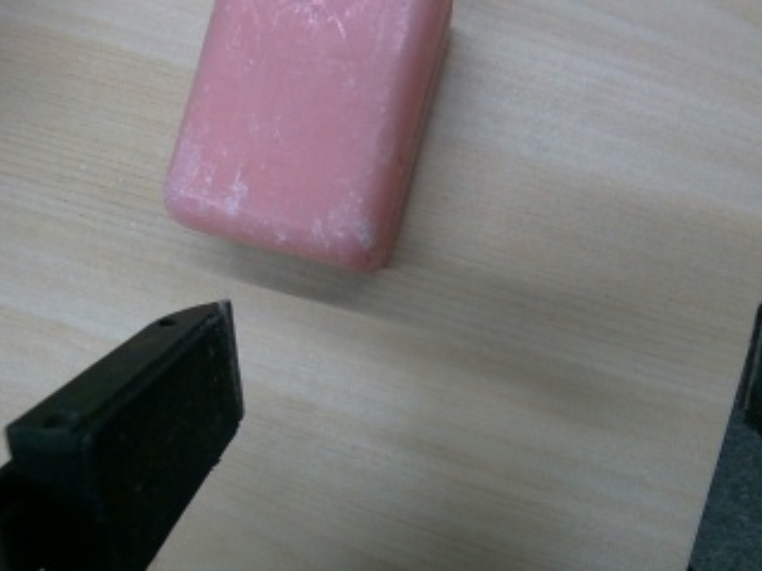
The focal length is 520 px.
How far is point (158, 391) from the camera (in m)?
0.068
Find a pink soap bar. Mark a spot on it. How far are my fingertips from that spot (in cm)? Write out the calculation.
Where the fingertips would meet: at (485, 315), depth: about 11.2 cm
Pink soap bar: at (296, 155), depth: about 11.6 cm
Forward = object depth - fingertip depth = 11.6 - 11.2 = 0.4 cm
Right of the fingertips: about -4.2 cm
Down from the fingertips: about -3.6 cm
Distance = sqrt(forward^2 + right^2 + down^2) = sqrt(0.4^2 + (-4.2)^2 + (-3.6)^2) = 5.5 cm
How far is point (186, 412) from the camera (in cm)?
7.5
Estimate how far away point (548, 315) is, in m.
0.141
